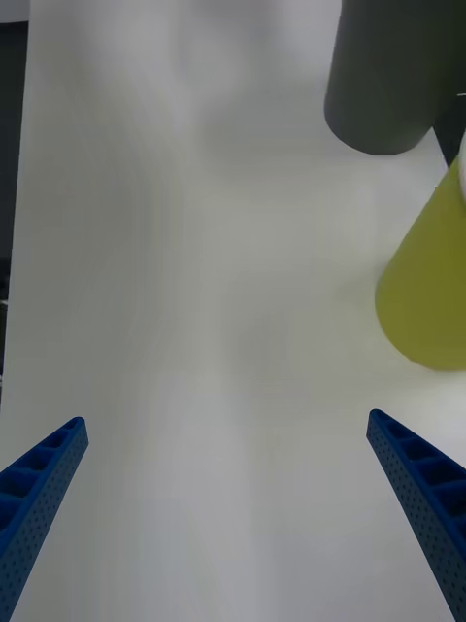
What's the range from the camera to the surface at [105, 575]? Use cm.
approx. 37.1 centimetres

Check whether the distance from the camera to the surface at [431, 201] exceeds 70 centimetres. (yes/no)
no

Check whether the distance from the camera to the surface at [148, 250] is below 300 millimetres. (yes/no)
no

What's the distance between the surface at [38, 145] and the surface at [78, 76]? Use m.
approx. 0.145 metres

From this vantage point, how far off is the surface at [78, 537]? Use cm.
approx. 38.2 centimetres

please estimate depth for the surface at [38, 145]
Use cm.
approx. 55.0 centimetres

